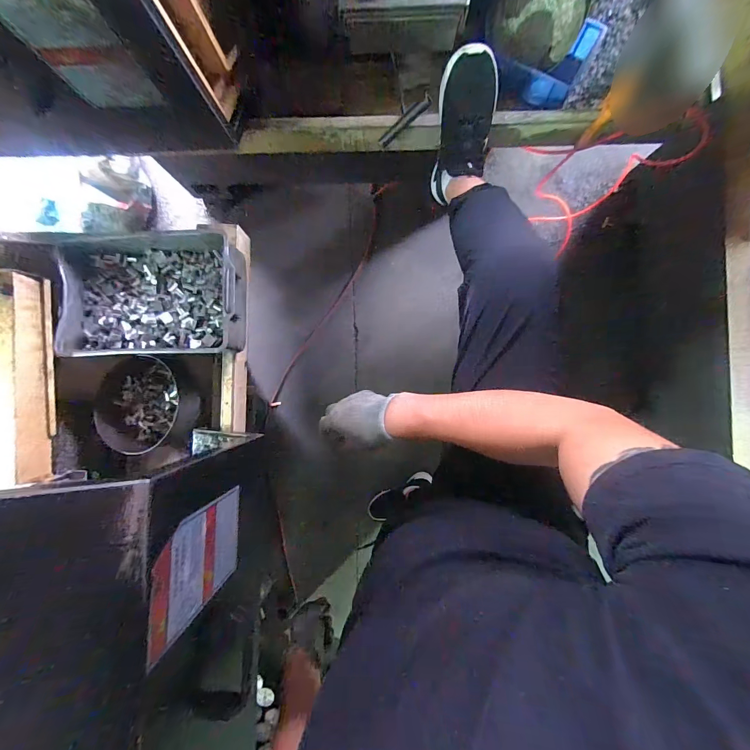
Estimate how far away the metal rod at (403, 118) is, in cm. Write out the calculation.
Edge pixels: (378, 145), (430, 97)
True size ≈ 14.5 cm
Apparent size = sqrt((430 - 378)^2 + (145 - 97)^2) = 71 px
Focal length ≈ 360 px
Distance = focal length * true size / apparent size = 360 * 14.5 / 71 = 73.5 cm
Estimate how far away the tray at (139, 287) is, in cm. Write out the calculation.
Edge pixels: (61, 297), (247, 290)
True size ≈ 35.1 cm
Apparent size = sqrt((247 - 61)^2 + (297 - 290)^2) = 186 px
Distance = focal length * true size / apparent size = 360 * 35.1 / 186 = 67.9 cm
